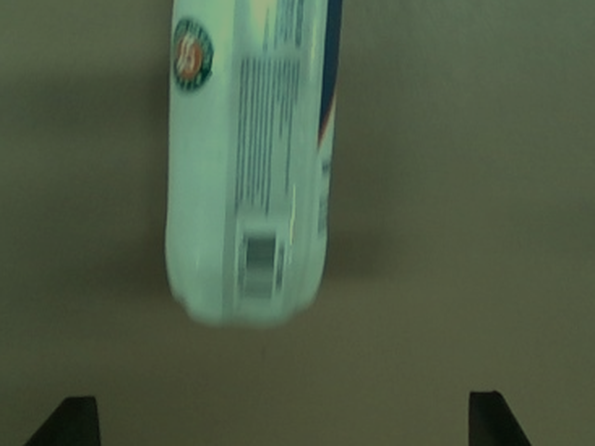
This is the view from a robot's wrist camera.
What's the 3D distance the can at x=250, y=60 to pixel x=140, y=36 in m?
0.100 metres

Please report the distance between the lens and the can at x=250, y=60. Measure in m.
0.239 metres

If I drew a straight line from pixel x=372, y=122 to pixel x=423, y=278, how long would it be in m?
0.091 metres

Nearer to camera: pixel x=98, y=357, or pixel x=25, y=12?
Pixel x=25, y=12

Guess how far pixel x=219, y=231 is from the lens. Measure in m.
0.259 metres

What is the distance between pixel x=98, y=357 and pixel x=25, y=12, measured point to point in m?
0.191 metres

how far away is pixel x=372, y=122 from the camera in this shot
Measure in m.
0.321 metres

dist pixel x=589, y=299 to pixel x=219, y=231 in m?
0.217 metres

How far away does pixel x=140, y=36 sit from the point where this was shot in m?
0.312 metres

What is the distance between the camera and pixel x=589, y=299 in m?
0.346 metres

